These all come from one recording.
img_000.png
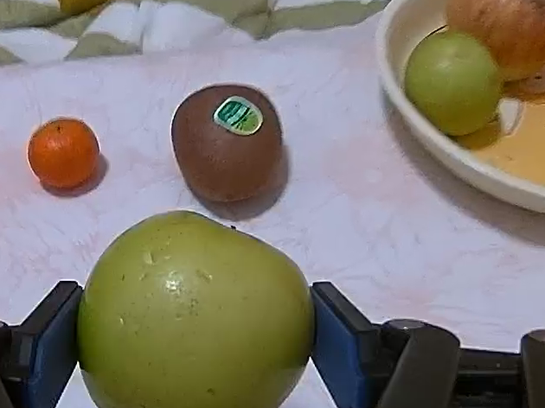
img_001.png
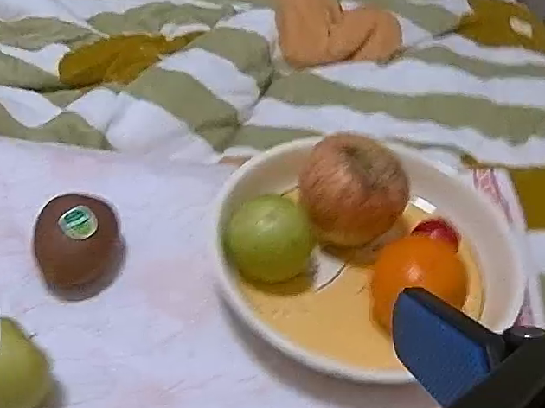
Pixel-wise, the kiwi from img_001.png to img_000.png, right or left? right
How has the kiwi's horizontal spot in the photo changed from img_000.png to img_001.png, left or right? left
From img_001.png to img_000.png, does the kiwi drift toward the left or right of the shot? right
